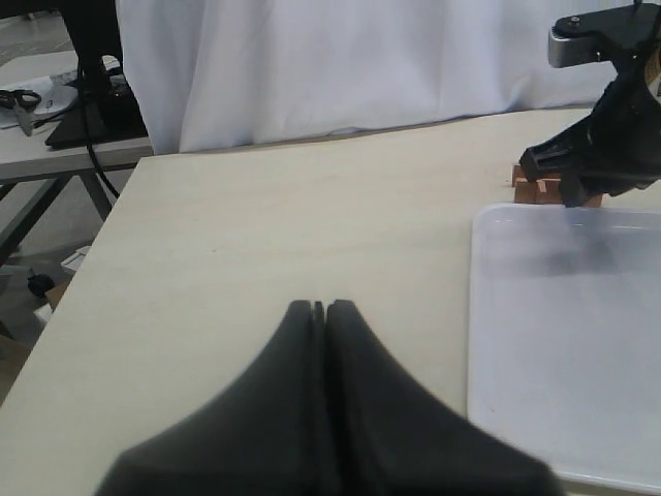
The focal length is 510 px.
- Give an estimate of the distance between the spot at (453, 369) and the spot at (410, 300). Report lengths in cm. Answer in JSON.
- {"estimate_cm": 7.4}
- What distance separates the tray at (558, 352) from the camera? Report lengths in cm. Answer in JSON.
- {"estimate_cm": 33.4}
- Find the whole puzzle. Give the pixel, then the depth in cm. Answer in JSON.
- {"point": null, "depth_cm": null}
